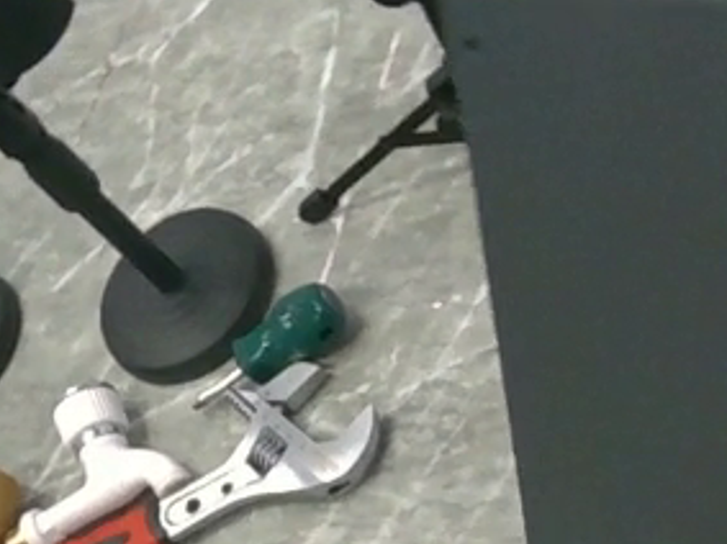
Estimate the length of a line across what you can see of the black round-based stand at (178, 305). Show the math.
Real span ≈ 10.9 cm
Edges: (128, 372), (244, 218)
Apparent span = √((244 - 128)² + (372 - 218)²) = 193 px
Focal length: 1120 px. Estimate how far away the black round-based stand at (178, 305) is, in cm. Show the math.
Distance = focal length × real span / apparent span = 1120 × 10.9 / 193 = 63.3 cm
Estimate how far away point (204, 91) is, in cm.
71.8
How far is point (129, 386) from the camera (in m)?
0.64
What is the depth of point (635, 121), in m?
0.25
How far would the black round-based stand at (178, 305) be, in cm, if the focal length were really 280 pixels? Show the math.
Distance = focal length × real span / apparent span = 280 × 10.9 / 193 = 15.8 cm
